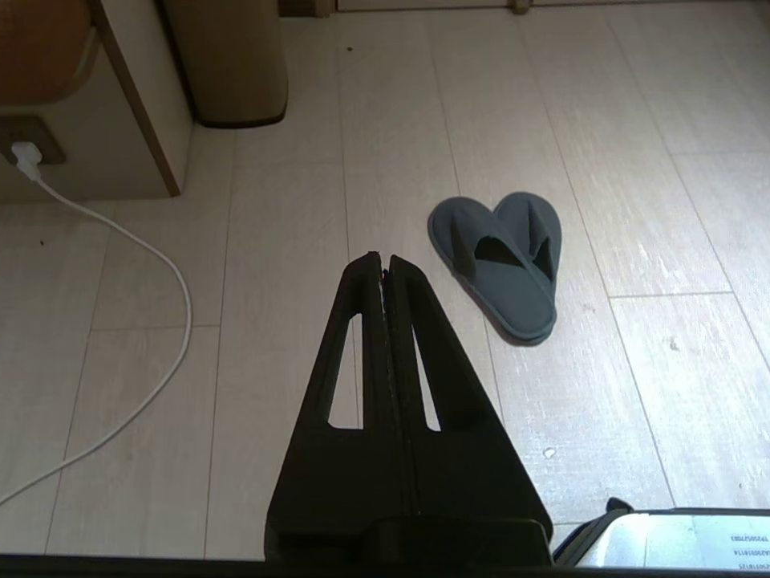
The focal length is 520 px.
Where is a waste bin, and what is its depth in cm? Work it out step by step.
Pixel: (226, 30)
Opposite edges: (183, 66), (283, 53)
Size in the image = √((283 − 183)² + (66 − 53)²) = 101 px
True size ≈ 16.7 cm
Distance from the camera = focal length × true size / size in the image = 520 × 16.7 / 101 = 86.0 cm
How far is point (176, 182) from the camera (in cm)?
86.9
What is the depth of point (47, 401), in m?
0.73
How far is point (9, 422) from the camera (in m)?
0.71
